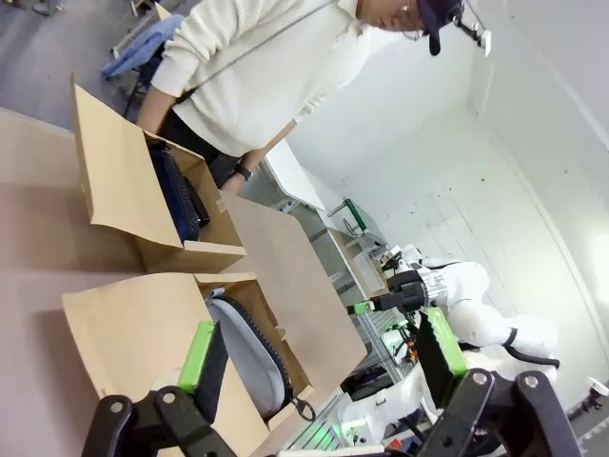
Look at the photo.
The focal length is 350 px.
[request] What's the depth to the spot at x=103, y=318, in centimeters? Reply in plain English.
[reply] Along the camera's viewing axis, the spot at x=103, y=318 is 31.3cm out.
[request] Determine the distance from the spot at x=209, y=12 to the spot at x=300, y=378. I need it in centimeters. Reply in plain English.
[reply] From the spot at x=209, y=12 to the spot at x=300, y=378 it is 75.4cm.
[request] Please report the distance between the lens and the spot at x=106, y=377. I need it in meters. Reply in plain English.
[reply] The spot at x=106, y=377 is at a depth of 0.276m.
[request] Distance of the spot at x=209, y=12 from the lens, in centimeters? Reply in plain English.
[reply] The spot at x=209, y=12 appears at a camera distance of 60.7cm.
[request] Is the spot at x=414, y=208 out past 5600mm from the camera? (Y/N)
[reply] N.
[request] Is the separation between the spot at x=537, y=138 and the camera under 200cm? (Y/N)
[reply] N.
